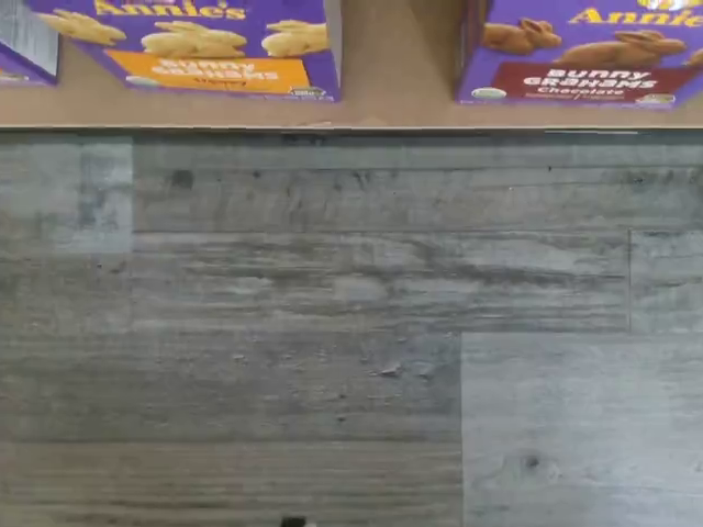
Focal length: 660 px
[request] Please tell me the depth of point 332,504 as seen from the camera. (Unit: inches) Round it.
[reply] 19 inches
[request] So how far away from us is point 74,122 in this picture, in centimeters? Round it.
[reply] 44 centimeters
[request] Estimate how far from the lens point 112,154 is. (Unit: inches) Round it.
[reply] 20 inches
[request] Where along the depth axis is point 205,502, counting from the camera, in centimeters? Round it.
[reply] 50 centimeters
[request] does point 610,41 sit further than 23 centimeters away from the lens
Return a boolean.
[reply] true
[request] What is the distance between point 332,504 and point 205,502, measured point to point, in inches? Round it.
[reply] 4 inches
